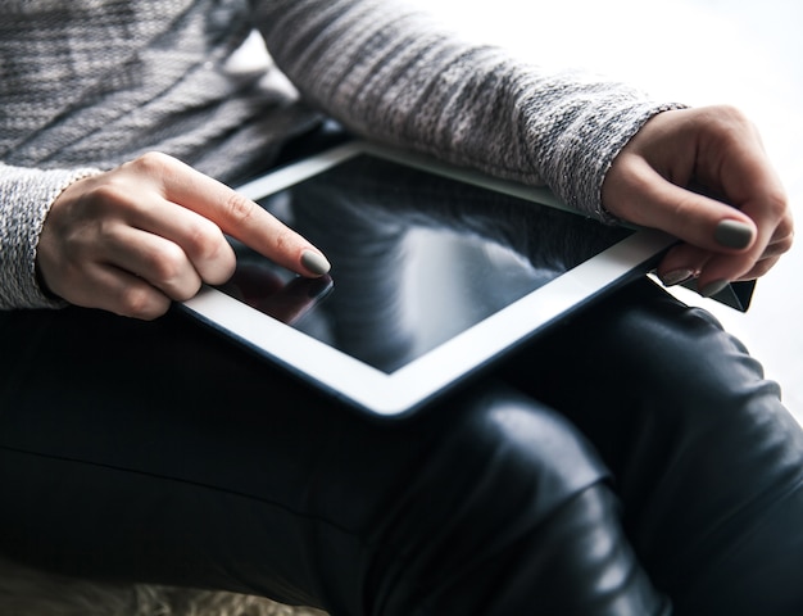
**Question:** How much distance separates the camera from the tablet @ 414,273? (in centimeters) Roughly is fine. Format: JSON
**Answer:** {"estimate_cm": 67}

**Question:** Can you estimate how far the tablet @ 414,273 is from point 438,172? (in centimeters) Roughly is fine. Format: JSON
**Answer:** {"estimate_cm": 14}

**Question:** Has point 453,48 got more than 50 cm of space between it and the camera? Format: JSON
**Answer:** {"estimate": true}

